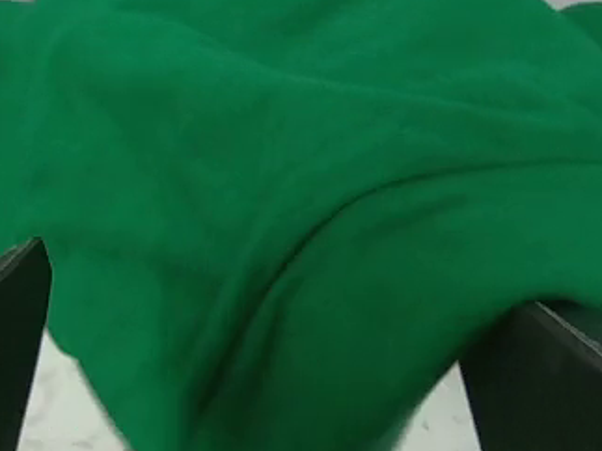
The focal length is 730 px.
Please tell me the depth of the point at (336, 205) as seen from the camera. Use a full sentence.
Measured from the camera, the point at (336, 205) is 12.9 cm away.
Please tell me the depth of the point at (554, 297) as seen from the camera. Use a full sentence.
Measured from the camera, the point at (554, 297) is 11.3 cm away.
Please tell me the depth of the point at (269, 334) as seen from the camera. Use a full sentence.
Measured from the camera, the point at (269, 334) is 13.6 cm away.
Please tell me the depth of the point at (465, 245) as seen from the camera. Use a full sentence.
Measured from the camera, the point at (465, 245) is 12.2 cm away.
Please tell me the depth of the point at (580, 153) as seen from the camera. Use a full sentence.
Measured from the camera, the point at (580, 153) is 12.8 cm away.
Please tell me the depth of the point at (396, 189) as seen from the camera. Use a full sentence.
Measured from the camera, the point at (396, 189) is 12.7 cm away.
